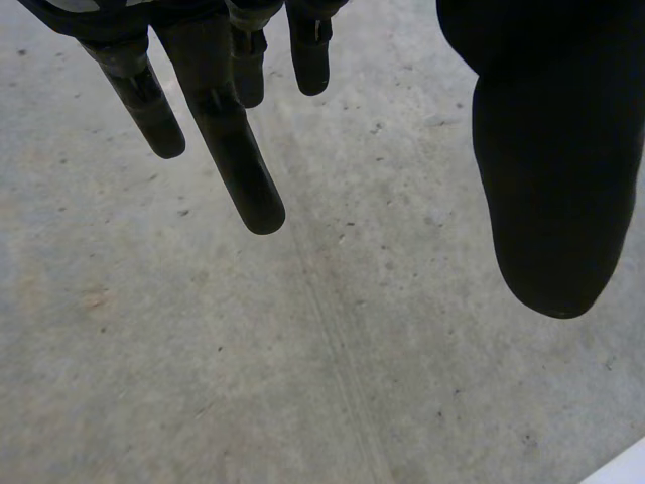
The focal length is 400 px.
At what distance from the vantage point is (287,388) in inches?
17.87

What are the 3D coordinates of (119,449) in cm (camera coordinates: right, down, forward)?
(-20.1, 20.1, 38.6)

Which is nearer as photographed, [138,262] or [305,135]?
[138,262]

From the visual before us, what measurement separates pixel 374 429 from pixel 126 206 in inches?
15.58

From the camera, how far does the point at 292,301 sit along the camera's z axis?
0.490m

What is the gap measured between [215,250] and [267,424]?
0.209 metres

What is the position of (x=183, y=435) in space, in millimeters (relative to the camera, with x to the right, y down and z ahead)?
(-144, 196, 407)

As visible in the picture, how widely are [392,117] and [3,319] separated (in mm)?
577

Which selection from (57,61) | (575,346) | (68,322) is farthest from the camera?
(575,346)

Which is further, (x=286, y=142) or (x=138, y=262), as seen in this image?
(x=286, y=142)

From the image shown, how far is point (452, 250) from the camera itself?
1.940ft

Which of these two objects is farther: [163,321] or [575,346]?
[575,346]

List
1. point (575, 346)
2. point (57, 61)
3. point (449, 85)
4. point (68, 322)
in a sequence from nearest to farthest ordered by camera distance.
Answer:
point (68, 322), point (57, 61), point (575, 346), point (449, 85)

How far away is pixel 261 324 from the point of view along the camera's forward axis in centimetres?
46.9

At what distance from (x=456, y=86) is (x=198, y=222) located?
530 mm

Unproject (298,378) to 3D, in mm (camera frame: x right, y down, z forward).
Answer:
(-29, 156, 461)

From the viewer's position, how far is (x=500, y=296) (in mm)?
590

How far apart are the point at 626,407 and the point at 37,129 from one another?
0.894m

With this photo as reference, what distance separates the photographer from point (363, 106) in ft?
2.083

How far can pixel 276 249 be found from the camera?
0.507 m

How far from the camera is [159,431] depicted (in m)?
0.401

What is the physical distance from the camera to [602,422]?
57.0cm

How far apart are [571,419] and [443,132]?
478 millimetres
